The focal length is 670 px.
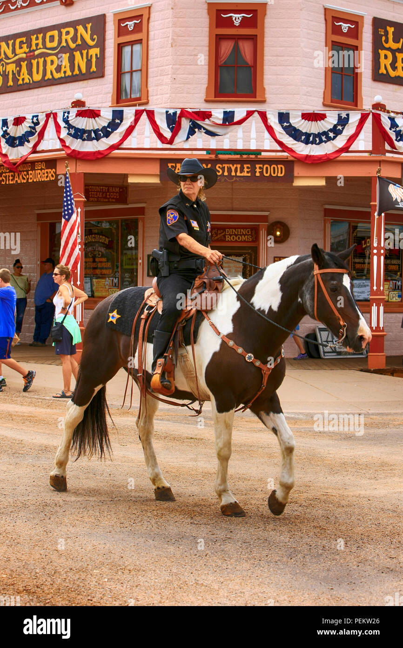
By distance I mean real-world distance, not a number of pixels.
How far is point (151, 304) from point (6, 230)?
14.6m

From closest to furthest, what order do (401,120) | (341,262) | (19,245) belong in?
1. (341,262)
2. (401,120)
3. (19,245)

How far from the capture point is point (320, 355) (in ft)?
53.2

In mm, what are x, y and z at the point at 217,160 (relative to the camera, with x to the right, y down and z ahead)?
(331, -3470, 14211)

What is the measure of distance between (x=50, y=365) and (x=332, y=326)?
1064cm

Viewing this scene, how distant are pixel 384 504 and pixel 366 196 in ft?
43.3

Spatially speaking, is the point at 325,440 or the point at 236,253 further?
the point at 236,253

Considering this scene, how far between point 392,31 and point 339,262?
563 inches

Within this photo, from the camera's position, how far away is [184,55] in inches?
616

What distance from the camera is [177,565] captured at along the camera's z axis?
4102 mm

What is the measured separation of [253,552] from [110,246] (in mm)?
13944

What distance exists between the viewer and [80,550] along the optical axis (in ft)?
14.3

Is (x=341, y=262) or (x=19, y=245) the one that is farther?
(x=19, y=245)

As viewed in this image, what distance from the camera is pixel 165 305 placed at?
5402mm

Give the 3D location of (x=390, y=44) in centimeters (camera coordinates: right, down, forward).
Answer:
(475, -702, 1686)

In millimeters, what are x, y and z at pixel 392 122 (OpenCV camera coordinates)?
(4034, -4260, 14180)

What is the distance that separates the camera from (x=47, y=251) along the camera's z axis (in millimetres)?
18688

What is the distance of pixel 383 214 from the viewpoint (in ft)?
46.5

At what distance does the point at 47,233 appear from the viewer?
18656 millimetres

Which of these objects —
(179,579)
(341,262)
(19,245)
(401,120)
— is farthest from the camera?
(19,245)

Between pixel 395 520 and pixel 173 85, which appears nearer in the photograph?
pixel 395 520

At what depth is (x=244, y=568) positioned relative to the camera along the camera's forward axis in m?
4.08

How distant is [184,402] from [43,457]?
160 inches
